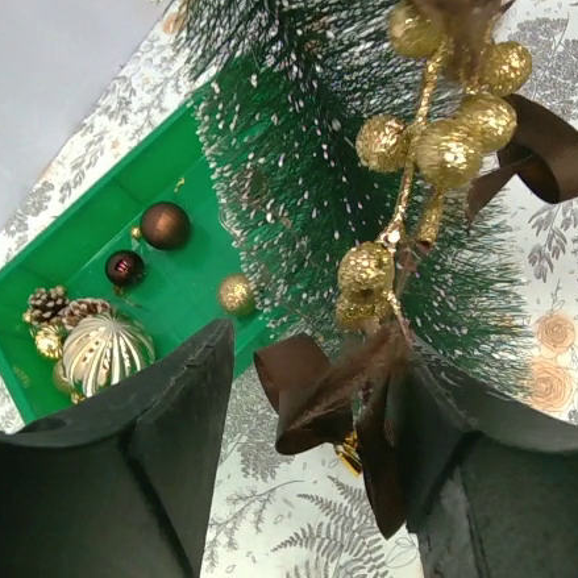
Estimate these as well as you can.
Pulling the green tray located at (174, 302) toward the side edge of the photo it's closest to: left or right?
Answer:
left
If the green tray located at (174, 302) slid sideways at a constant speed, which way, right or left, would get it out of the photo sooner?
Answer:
left
